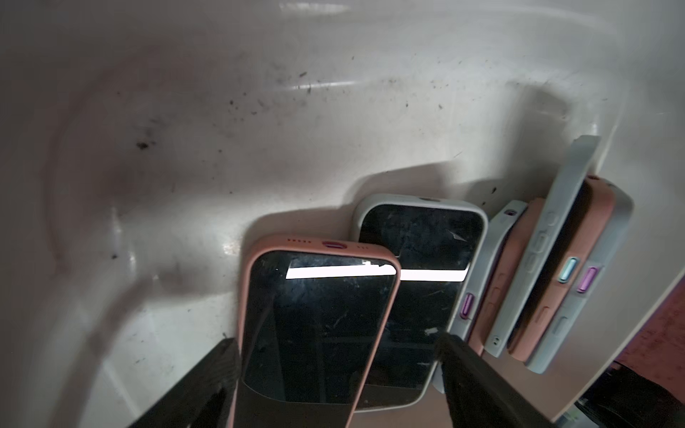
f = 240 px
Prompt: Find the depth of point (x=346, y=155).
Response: About 10.7 centimetres

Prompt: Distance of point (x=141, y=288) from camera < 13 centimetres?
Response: Yes

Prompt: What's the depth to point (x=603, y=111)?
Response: About 16.6 centimetres

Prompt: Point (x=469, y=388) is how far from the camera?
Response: About 7.6 centimetres

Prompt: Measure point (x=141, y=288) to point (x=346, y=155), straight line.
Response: About 9.6 centimetres

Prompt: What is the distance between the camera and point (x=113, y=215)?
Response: About 7.9 centimetres

